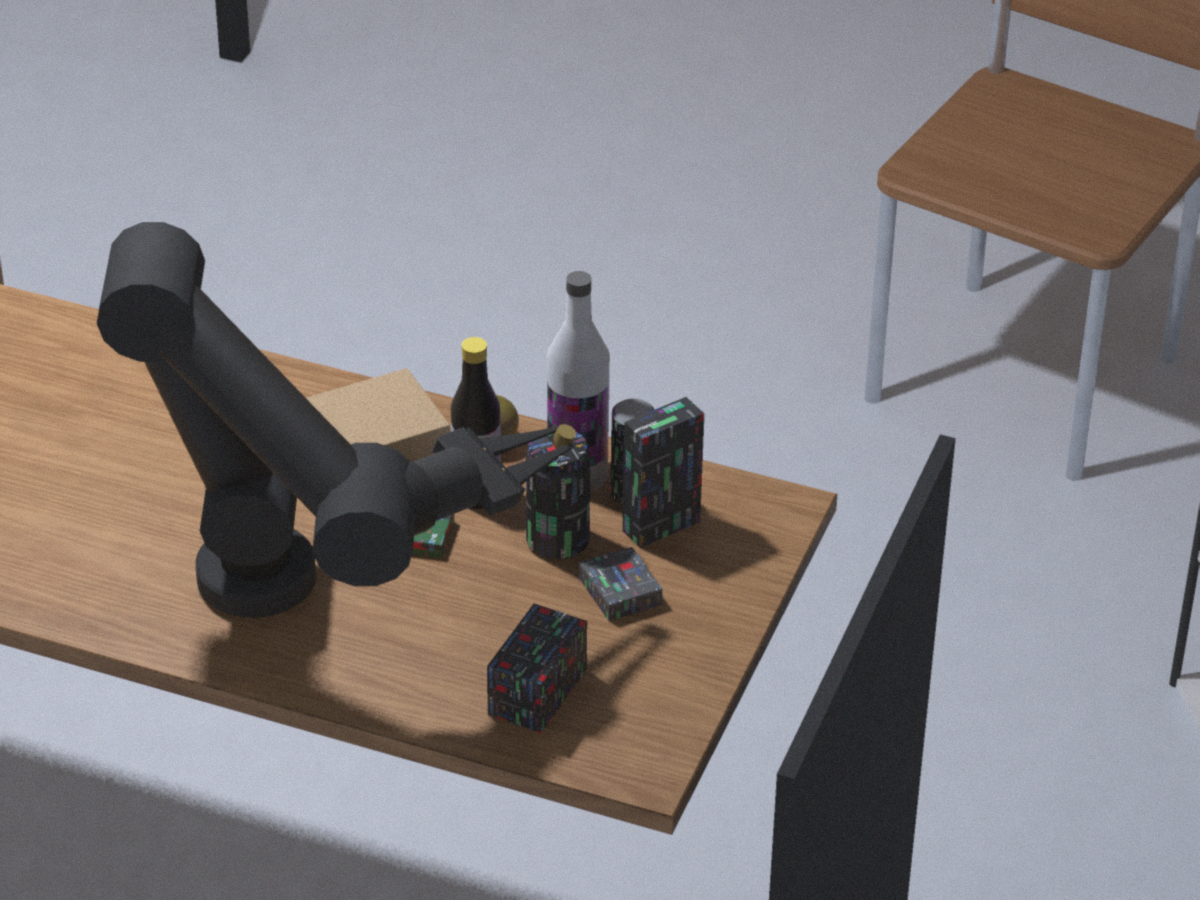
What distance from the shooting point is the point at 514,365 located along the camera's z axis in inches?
219.26

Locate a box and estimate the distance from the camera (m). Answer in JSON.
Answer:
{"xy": [662, 471], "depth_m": 3.834}

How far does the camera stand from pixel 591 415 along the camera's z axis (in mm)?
3894

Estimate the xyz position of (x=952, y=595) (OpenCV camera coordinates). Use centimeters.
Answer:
(56.1, 23.2, 512.1)

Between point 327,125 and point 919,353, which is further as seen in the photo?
point 327,125

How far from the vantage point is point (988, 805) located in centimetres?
476.3

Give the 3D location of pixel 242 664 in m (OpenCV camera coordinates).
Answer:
(-0.414, 0.248, 3.725)

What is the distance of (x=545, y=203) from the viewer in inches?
234.10

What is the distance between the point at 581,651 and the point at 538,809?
110.3 centimetres

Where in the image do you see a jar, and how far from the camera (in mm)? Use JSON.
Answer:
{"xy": [559, 500], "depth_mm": 3806}

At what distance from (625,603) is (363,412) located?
0.430m

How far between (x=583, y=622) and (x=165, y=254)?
63.1 cm

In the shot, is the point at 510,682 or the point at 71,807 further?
the point at 71,807

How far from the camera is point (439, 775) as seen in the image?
4799mm

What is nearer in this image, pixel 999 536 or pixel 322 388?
pixel 322 388

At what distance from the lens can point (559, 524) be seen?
3830 millimetres

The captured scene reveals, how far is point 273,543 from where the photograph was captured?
3724 mm

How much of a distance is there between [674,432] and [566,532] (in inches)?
7.01

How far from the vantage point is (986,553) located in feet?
17.061
